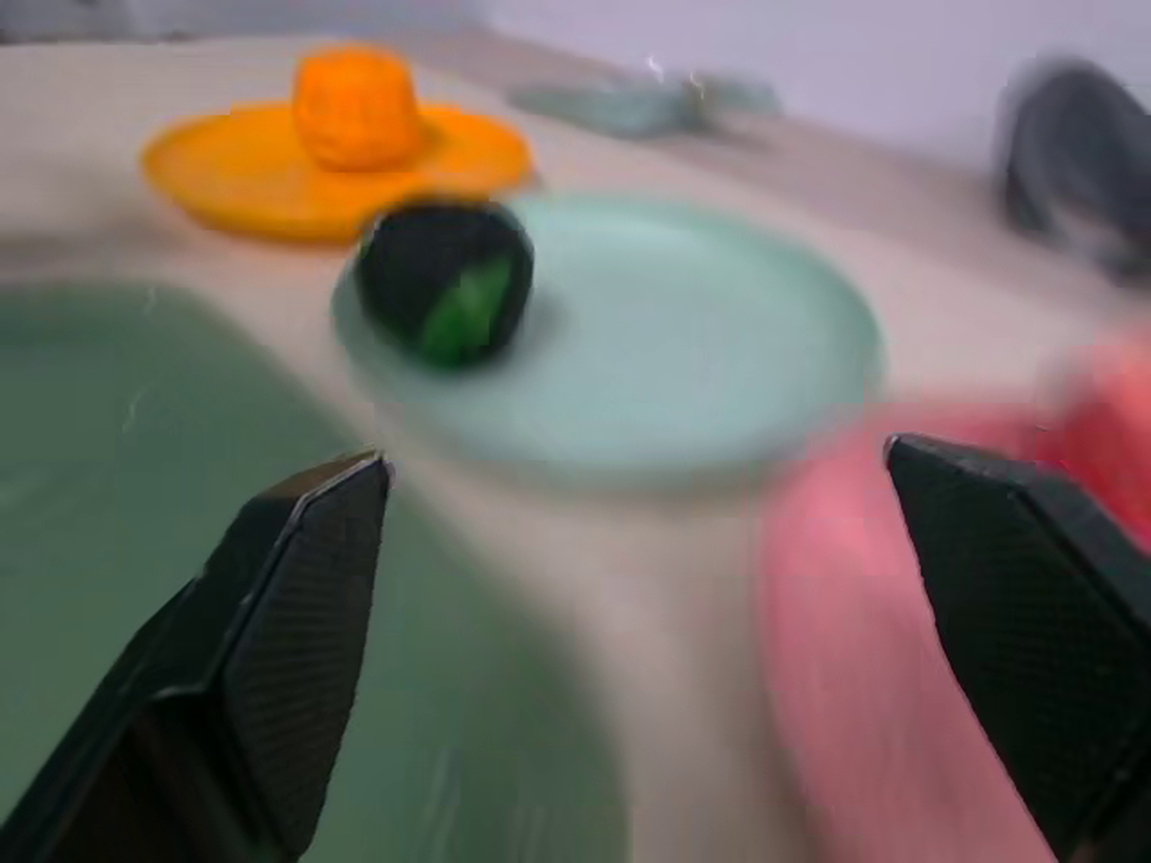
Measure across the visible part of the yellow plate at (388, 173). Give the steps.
Actual span ≈ 19.8 cm
Edge pixels: (144, 170), (527, 175)
Span in the image = √((527 - 144)² + (175 - 170)²) = 383 px
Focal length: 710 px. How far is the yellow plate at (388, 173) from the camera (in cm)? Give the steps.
Distance from the camera = focal length × actual span / span in the image = 710 × 19.8 / 383 = 36.7 cm
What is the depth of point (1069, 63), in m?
0.433
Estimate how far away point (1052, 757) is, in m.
0.067
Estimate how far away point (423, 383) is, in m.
0.237
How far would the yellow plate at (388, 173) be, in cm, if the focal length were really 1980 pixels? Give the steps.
Distance from the camera = focal length × actual span / span in the image = 1980 × 19.8 / 383 = 102.4 cm
